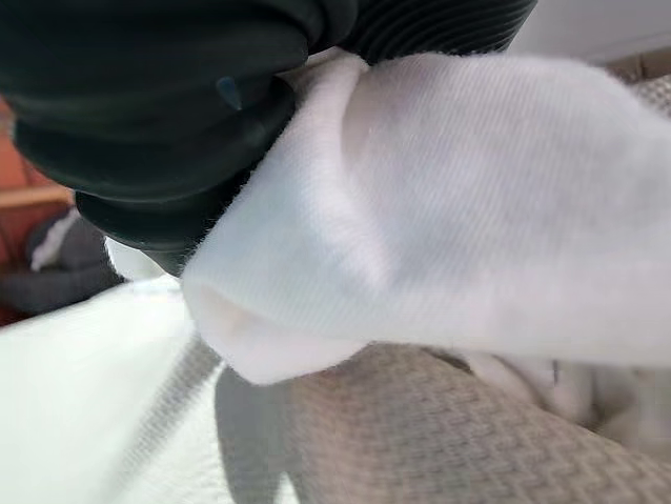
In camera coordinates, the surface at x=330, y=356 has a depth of 6 cm.
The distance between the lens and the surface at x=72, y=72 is 4 cm.
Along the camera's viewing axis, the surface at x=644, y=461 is 6 cm out.
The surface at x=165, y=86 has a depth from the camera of 5 cm.
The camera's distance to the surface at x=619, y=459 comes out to 7 cm.
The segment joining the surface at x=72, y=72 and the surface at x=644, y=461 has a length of 12 cm.
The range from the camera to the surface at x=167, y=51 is 4 cm.
